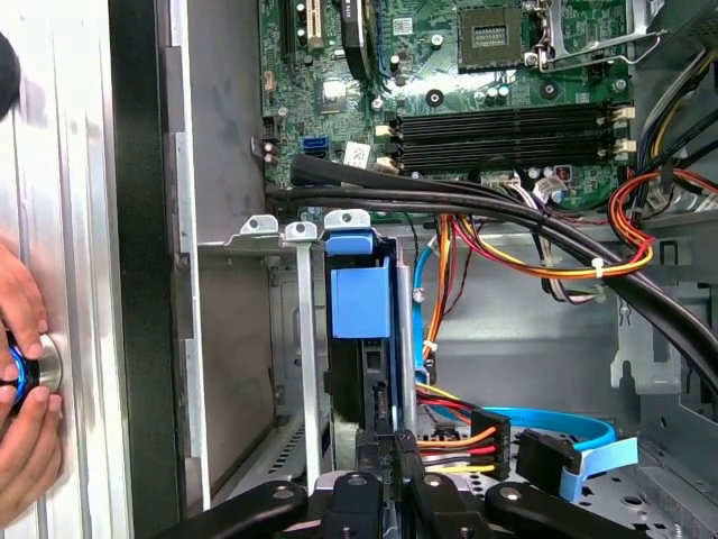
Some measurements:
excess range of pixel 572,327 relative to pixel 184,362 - 0.145 m.
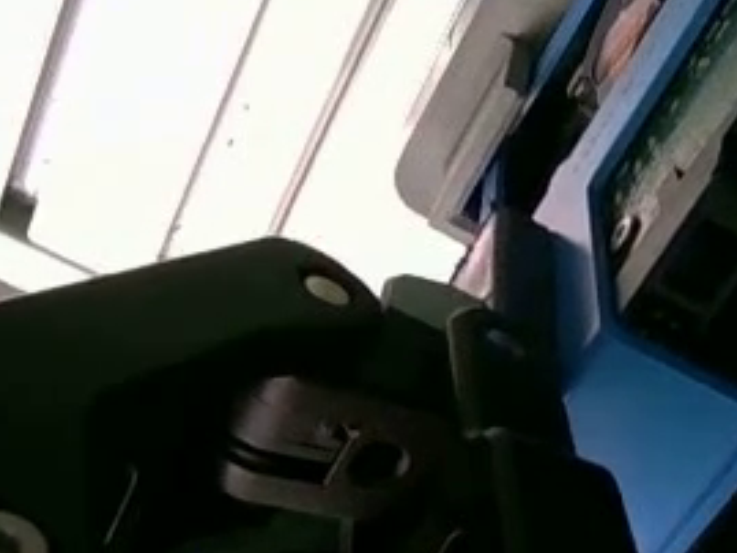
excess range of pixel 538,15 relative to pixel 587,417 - 0.120 m.
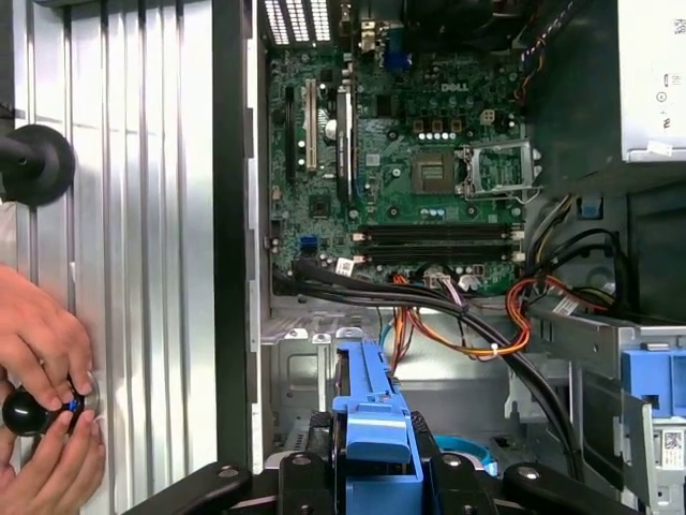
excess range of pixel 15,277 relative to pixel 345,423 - 0.286 m.
